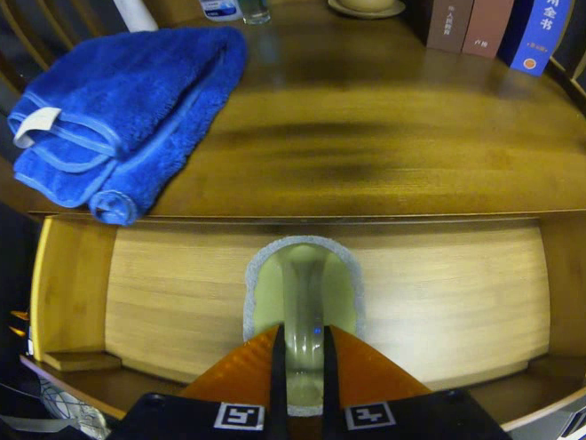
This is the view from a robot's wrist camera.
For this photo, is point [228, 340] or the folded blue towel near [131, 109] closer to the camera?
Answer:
The folded blue towel near [131, 109].
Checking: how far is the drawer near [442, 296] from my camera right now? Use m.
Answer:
Looks like 0.218 metres.
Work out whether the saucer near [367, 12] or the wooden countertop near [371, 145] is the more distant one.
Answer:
I think the saucer.
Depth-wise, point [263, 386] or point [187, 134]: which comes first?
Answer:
It's point [263, 386].
